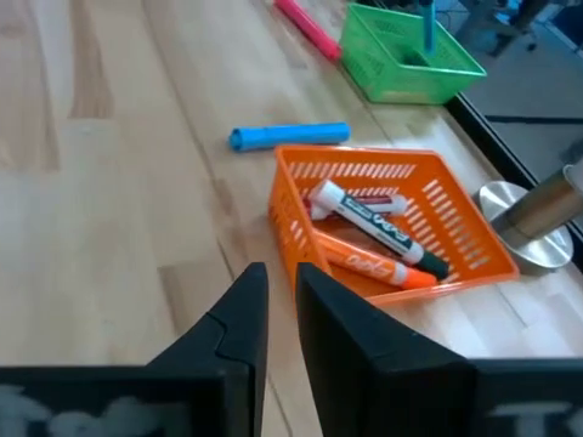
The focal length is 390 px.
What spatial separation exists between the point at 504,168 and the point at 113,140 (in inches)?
16.39

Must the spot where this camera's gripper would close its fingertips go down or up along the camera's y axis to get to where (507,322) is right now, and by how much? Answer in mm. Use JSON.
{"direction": "down", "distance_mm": 66}

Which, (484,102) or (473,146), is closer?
(473,146)

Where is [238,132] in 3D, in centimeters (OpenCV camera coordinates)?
(-4.2, -6.8, 30.9)

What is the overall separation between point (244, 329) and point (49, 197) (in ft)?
0.708

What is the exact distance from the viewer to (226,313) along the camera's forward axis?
0.073 m

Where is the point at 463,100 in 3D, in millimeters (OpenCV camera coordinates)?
(211, -146, 508)

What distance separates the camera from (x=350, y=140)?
394 mm

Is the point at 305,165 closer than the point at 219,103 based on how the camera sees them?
Yes

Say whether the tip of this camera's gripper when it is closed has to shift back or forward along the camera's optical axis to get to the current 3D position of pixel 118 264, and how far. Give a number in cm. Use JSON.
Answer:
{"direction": "forward", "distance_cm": 11.5}

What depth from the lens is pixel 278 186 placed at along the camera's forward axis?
0.843ft

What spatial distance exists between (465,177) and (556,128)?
3154 millimetres

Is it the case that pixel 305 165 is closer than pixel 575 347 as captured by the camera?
Yes

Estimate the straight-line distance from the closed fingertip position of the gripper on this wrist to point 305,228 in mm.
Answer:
121

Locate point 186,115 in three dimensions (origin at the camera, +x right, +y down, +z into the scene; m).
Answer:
(-0.087, -0.085, 0.319)

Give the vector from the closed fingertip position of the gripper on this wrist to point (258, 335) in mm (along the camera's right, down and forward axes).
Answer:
(-5, 2, -43)

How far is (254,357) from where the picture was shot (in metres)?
0.061

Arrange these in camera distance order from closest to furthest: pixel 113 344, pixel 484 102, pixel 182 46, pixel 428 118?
1. pixel 113 344
2. pixel 182 46
3. pixel 428 118
4. pixel 484 102

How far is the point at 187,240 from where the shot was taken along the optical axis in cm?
25.3

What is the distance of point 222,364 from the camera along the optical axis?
57mm

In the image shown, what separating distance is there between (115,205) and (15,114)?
99 mm

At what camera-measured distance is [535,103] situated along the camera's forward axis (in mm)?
3153

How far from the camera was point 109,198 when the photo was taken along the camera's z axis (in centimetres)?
24.6

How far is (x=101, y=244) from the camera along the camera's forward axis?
0.743 ft

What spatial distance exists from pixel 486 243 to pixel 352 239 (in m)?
0.092

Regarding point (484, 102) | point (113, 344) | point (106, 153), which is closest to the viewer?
point (113, 344)

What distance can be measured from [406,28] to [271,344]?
44.6cm
